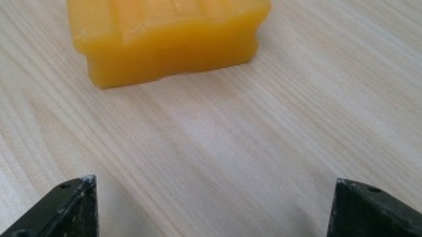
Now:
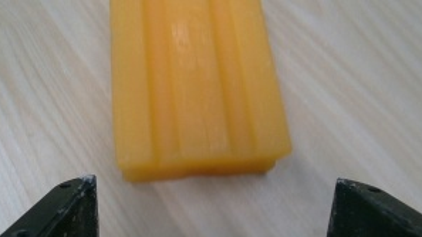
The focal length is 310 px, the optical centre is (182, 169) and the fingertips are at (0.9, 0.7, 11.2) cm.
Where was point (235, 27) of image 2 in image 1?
out of view
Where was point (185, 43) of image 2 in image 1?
out of view
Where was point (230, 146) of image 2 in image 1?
[200, 9]
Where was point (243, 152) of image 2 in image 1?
[215, 13]
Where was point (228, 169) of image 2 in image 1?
[205, 53]
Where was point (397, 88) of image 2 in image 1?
out of view
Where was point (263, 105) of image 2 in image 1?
out of view
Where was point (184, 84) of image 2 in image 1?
out of view
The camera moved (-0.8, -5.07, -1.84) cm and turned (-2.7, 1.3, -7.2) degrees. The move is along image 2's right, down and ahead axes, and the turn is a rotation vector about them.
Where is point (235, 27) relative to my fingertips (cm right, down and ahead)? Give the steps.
Same point in image 1: out of view, so can't triangulate
Depth: about 14.1 cm
Right of the camera = (x - centre x) * depth / focal length = (235 - 182) * 14.1 / 310 = 2.4 cm
Down from the camera = (y - centre y) * depth / focal length = (27 - 169) * 14.1 / 310 = -6.5 cm
From the fingertips = (right, down, depth) - fingertips = (2.4, -6.5, 14.1) - (0.9, 0.7, 11.2) = (1.5, -7.2, 2.9) cm
Is that point where the fingertips would close? no
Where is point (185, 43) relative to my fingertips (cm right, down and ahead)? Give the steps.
Same point in image 1: out of view, so can't triangulate
Depth: about 13.7 cm
Right of the camera = (x - centre x) * depth / focal length = (185 - 182) * 13.7 / 310 = 0.1 cm
Down from the camera = (y - centre y) * depth / focal length = (43 - 169) * 13.7 / 310 = -5.6 cm
From the fingertips = (right, down, depth) - fingertips = (0.1, -5.6, 13.7) - (0.9, 0.7, 11.2) = (-0.8, -6.3, 2.5) cm
Is that point where the fingertips would close? no
